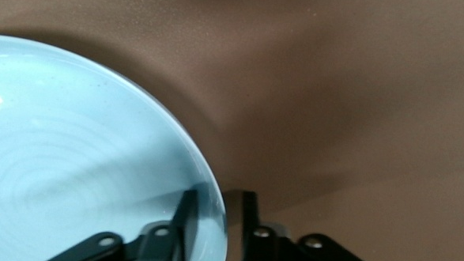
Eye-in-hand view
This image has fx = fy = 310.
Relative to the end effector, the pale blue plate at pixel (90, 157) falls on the left.
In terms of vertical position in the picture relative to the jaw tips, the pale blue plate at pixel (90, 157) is further up.
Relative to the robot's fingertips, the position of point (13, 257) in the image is lower.
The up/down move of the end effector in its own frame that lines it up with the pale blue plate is 3 cm up.
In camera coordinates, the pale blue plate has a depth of 14 cm.
